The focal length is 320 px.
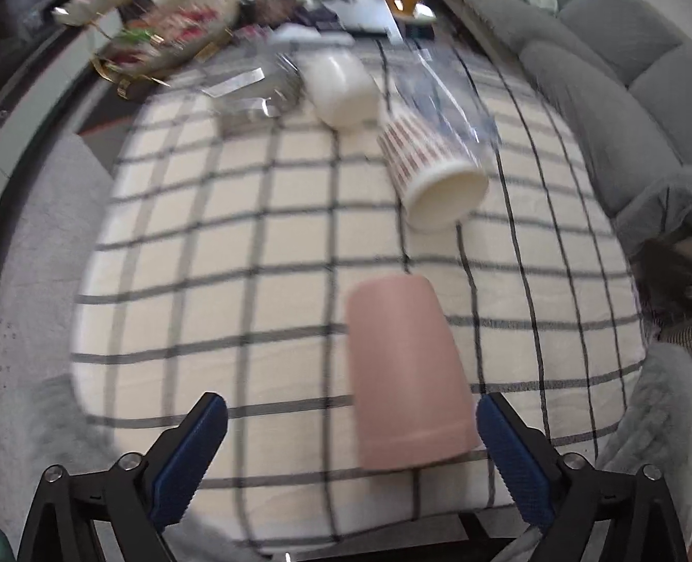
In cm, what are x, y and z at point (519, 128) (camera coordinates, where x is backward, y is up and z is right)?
(-33.0, 20.1, 22.0)

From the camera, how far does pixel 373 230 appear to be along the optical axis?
26.2cm

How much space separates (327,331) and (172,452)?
0.17m

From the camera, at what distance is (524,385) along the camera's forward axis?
0.723 feet

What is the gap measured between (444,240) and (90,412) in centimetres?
34.5

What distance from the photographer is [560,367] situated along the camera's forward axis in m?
0.23

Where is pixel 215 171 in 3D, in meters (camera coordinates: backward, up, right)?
(-0.276, 0.108, -0.125)

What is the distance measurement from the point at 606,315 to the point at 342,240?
0.28 m

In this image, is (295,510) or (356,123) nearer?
(295,510)

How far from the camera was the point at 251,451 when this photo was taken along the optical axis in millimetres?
193

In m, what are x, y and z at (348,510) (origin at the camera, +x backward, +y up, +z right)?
(-0.181, -0.160, 0.001)

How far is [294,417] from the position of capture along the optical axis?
20.4 cm

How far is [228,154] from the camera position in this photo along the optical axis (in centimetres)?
28.4

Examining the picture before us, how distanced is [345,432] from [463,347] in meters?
0.11

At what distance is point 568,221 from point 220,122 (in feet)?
1.28

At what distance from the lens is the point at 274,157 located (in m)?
0.28

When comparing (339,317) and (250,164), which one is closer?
(339,317)

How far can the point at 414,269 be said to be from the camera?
0.824ft

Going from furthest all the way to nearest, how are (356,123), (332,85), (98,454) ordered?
(356,123)
(332,85)
(98,454)

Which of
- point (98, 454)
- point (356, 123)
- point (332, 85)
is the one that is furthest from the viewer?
point (356, 123)

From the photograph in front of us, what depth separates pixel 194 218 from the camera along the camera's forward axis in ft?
0.84

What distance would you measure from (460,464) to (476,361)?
81mm

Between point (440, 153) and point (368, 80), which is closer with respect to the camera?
point (440, 153)
